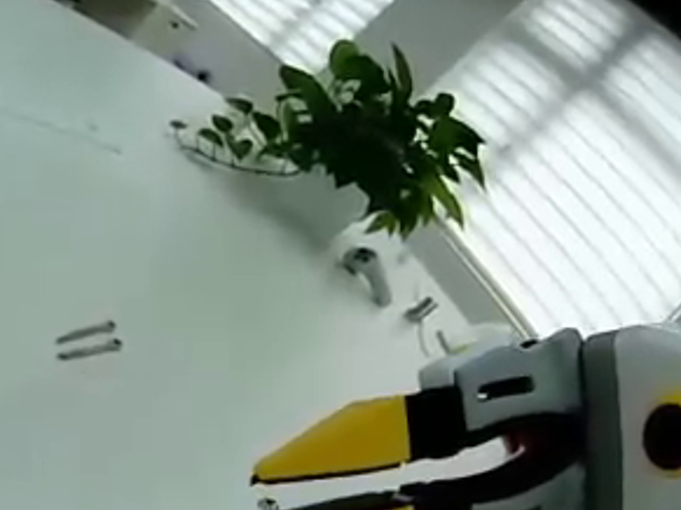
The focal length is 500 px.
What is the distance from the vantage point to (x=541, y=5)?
2.504 meters

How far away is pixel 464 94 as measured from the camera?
2.623 metres

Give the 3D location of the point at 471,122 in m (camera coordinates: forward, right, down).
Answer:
(2.582, 0.726, -0.723)

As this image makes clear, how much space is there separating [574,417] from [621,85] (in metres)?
2.712

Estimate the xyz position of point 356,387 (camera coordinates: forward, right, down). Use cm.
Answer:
(55.5, 2.1, 15.0)

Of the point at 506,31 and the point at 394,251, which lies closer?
the point at 394,251

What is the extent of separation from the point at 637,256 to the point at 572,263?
0.350 metres

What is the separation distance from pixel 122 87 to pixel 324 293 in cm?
45.4

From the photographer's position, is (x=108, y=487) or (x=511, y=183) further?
(x=511, y=183)

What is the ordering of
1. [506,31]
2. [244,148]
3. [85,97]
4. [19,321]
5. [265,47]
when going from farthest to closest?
[265,47] > [506,31] > [244,148] > [85,97] > [19,321]

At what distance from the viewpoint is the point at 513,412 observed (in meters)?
0.161

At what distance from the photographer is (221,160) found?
0.800 meters

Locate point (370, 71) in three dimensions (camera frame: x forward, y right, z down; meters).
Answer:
(0.822, 0.060, -0.319)

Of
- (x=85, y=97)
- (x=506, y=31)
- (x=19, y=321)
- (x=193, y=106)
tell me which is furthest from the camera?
(x=506, y=31)

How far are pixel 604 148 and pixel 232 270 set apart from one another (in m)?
2.353

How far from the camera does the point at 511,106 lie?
8.217ft

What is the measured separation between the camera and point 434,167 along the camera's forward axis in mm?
814

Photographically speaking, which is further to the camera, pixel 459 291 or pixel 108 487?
pixel 459 291

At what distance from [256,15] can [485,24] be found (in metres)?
1.749

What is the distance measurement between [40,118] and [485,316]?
217.6 cm

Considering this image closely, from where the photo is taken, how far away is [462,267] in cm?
239.7

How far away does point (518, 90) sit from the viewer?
2499 mm

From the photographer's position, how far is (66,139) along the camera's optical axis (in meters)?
0.436
